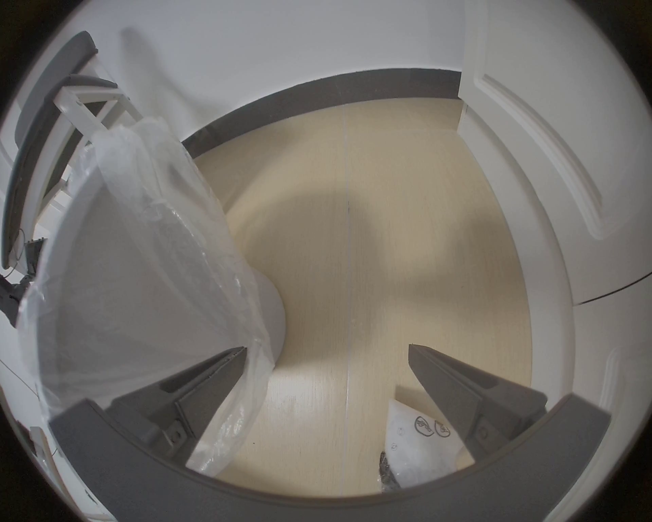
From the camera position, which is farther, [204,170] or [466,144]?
[204,170]

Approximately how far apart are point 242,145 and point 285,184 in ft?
1.018

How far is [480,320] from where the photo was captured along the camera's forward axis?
0.573 ft

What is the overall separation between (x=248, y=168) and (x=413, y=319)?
488 millimetres

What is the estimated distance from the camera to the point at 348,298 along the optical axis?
0.756ft

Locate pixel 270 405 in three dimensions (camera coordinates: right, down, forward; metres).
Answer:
(-0.078, 0.205, 0.201)

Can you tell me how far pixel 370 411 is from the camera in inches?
6.80

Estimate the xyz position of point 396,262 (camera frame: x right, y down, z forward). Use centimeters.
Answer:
(9.7, 0.1, 23.1)

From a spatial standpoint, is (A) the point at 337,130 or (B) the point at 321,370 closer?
(B) the point at 321,370

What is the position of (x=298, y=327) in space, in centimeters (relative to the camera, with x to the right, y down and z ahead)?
(-3.7, 9.0, 23.3)

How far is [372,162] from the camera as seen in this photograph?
11.99 inches

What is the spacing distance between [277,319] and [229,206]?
0.957 ft

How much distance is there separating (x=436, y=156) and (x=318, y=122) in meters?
0.326

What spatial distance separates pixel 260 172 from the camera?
382mm

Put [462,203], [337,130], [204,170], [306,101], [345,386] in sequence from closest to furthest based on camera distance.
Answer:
[345,386], [462,203], [337,130], [306,101], [204,170]

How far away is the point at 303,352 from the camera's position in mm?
219

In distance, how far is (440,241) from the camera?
22.3cm

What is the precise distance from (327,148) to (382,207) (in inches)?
8.08

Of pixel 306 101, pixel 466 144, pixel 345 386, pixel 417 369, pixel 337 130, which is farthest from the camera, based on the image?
pixel 306 101

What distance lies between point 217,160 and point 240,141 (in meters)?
0.102

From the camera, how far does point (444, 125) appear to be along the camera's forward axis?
30.2cm

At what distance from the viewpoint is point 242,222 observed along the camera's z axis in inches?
13.11
